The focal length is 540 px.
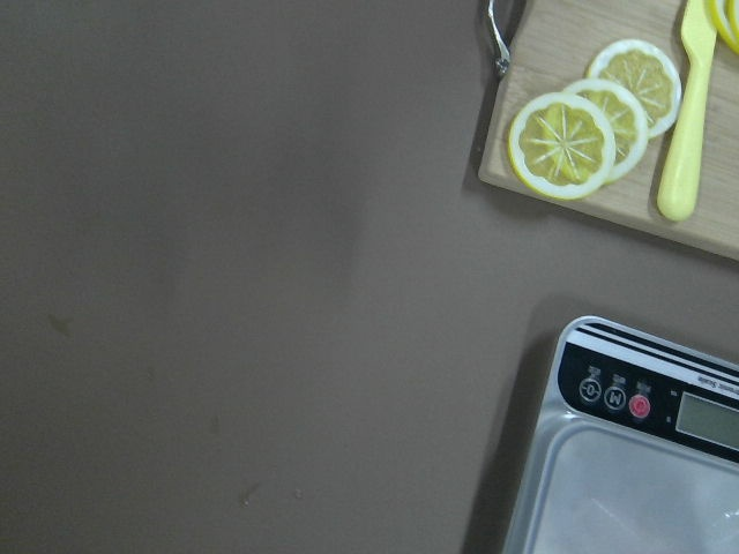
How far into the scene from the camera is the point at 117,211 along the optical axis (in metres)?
0.283

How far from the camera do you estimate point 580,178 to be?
11.48 inches

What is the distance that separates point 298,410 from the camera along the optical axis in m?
0.286

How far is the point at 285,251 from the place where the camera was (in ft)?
0.959

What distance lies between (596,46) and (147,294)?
0.285 metres

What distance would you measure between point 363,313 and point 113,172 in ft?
0.500

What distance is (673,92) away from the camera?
12.09 inches

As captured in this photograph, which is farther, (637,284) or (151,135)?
(637,284)

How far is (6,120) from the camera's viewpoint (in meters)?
0.280

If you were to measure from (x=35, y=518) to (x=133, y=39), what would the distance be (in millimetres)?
254

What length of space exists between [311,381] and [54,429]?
13.1cm

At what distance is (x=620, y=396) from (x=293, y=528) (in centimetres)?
18.6

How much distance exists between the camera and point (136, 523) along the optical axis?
272 millimetres

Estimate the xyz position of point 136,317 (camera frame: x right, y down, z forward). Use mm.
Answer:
(-122, 20, 280)

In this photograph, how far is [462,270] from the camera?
303mm

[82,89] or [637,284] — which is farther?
[637,284]

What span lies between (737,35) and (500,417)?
0.259 m

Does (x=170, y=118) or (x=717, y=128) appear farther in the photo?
(x=717, y=128)

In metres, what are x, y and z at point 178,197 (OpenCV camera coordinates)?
(-0.103, -0.044, 0.288)

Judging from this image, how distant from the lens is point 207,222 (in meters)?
0.288

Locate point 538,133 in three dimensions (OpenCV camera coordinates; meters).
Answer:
(0.091, -0.080, 0.291)
